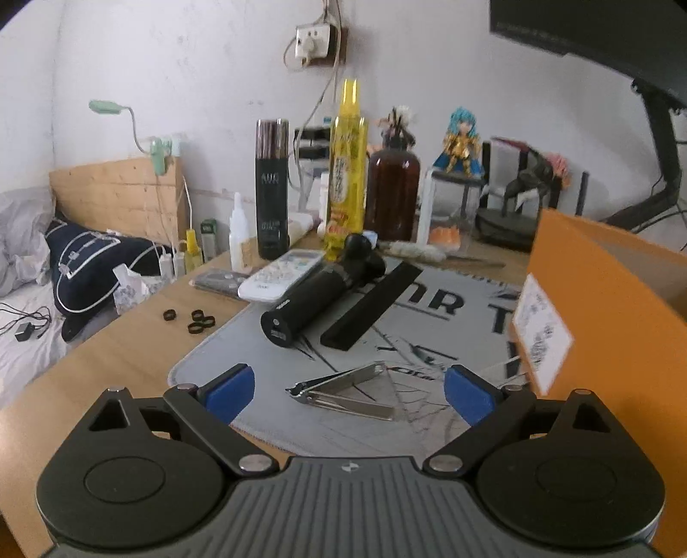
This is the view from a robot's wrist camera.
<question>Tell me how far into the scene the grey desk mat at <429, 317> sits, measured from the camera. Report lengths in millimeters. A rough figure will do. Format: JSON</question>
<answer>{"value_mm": 285}</answer>
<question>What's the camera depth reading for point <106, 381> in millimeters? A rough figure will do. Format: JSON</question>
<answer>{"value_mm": 183}</answer>
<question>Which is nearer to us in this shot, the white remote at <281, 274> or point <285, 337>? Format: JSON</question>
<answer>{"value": "point <285, 337>"}</answer>
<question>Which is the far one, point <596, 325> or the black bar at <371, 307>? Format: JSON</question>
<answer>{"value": "black bar at <371, 307>"}</answer>
